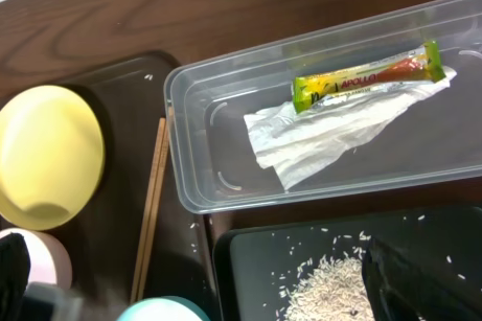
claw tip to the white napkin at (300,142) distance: 27.6 cm.
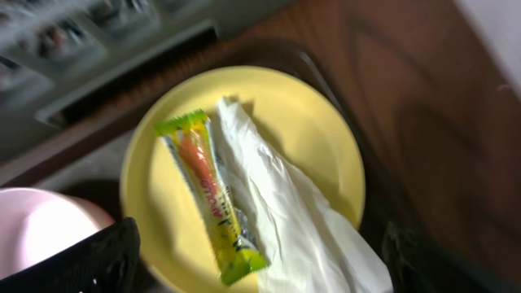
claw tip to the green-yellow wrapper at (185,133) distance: 13.4 cm.
